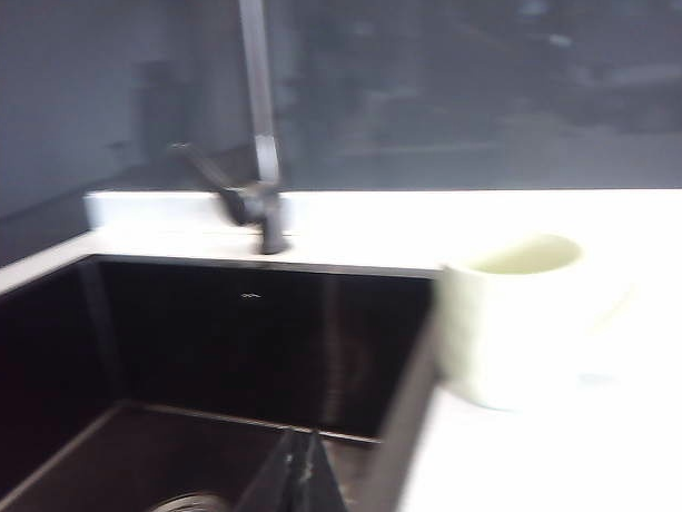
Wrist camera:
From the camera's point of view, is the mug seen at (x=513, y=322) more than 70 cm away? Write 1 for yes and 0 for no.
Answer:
0
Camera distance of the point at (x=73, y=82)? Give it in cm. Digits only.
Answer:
74.5
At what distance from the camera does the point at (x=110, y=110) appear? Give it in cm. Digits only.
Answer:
73.9
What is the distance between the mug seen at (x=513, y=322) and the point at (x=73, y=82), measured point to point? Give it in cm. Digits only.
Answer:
73.0
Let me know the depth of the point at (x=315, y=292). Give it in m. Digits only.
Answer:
0.541
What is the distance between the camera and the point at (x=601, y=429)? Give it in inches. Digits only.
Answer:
11.0
